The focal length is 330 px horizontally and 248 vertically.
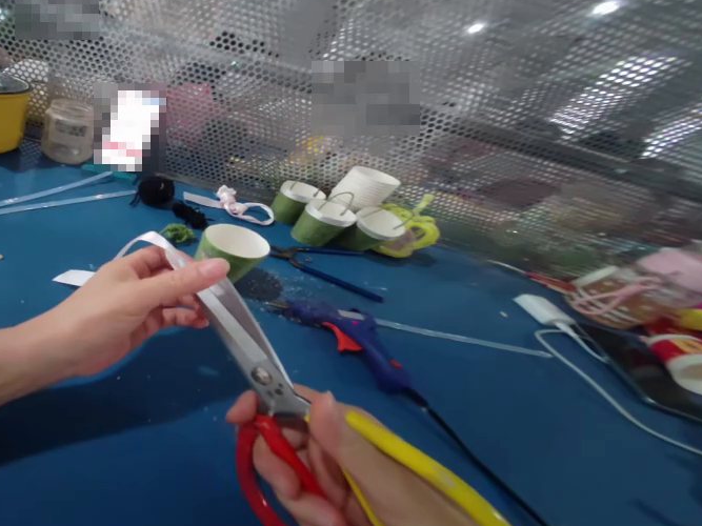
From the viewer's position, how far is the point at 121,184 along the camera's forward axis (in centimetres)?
42.0

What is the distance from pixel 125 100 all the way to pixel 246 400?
0.532 metres

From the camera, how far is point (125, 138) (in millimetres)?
405

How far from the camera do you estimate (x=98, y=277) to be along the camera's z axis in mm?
161

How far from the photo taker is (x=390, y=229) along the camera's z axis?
59.7 centimetres

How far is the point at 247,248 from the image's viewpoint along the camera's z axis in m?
0.334

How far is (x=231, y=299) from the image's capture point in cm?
20.2

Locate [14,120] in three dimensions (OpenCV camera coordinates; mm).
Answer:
(-409, -250, 282)

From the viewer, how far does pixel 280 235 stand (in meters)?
0.545

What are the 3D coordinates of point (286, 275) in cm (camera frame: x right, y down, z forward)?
(-7.4, 2.4, 45.5)

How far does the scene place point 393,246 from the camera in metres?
0.645

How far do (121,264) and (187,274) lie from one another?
0.052 meters

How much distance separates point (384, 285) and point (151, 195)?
370 mm

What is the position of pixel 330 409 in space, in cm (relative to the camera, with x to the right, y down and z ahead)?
(-1.1, 8.4, 17.5)

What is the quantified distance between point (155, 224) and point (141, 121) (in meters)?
0.226

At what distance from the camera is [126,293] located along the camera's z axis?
5.90 inches
